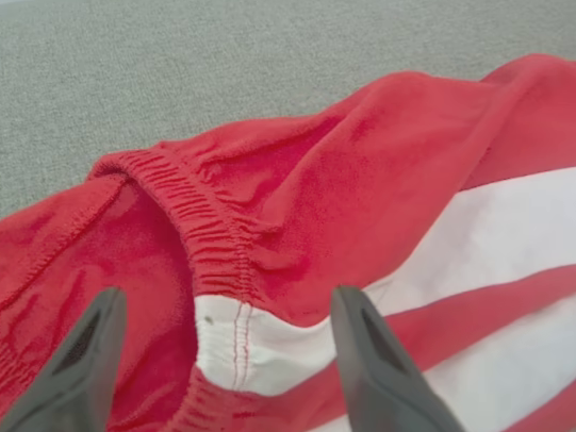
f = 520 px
The estimated depth of the point at [557, 318] from the camera is 185 mm.
The point at [569, 428] is at a depth of 182 mm.
From the viewpoint of this photo, the point at [109, 101] is 261 mm away.
From the viewpoint of this photo, the point at [437, 183] is 189 mm away.
Between the point at [429, 297] and the point at [92, 361], the more distant from the lens is the point at [429, 297].
